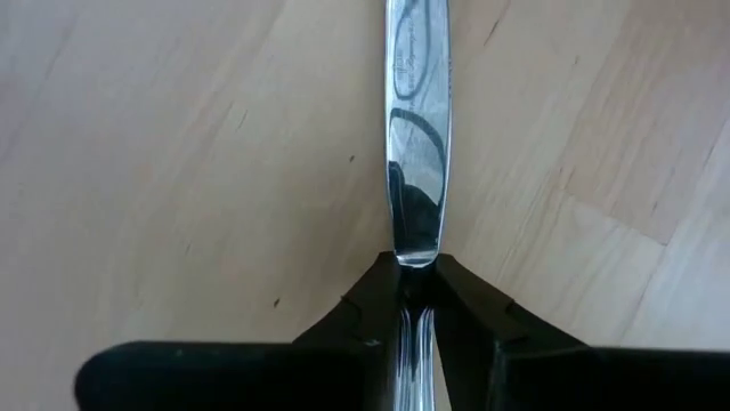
For this image, determine the depth of the table knife. Measure in millimetres. Just the number.
Answer:
99
Measure how far the spot at (177, 265) and the spot at (618, 164) are from each other. Measure in millimetres. Just the number.
Answer:
135
